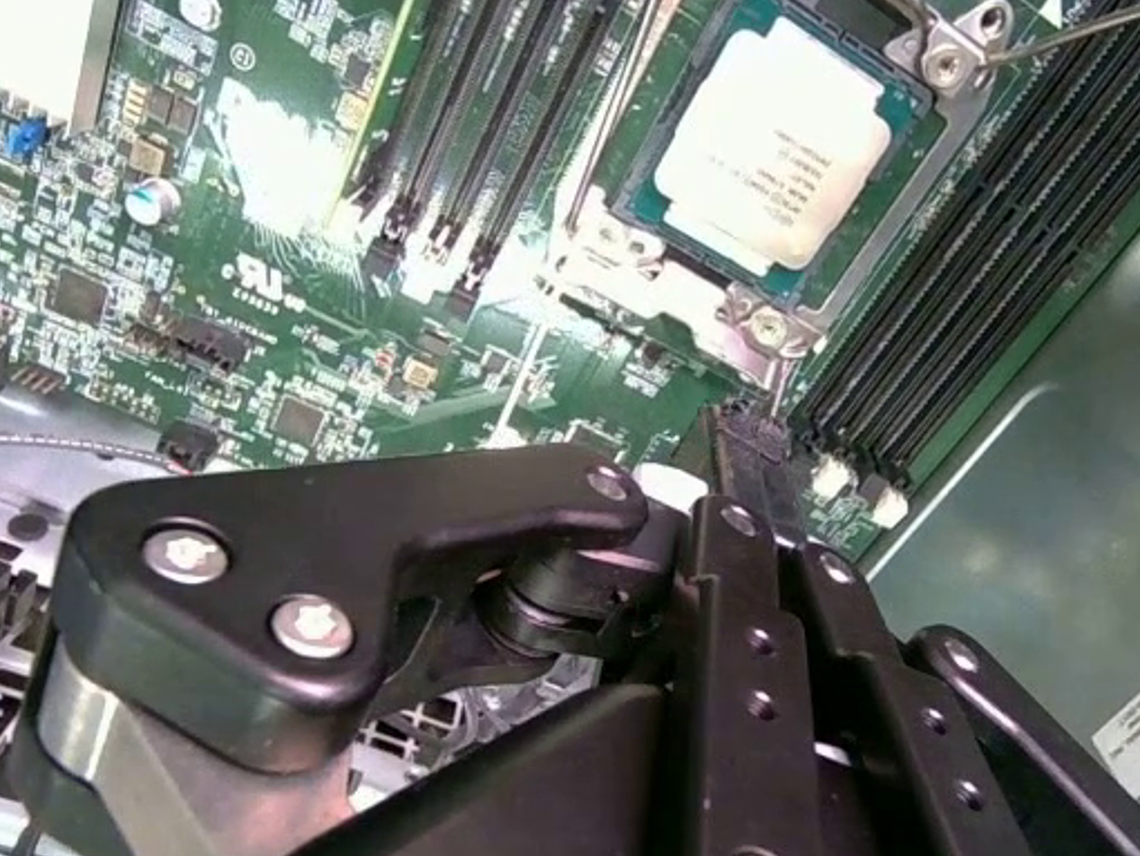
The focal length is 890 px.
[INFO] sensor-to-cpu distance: 0.196 m.
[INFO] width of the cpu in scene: 0.043 m.
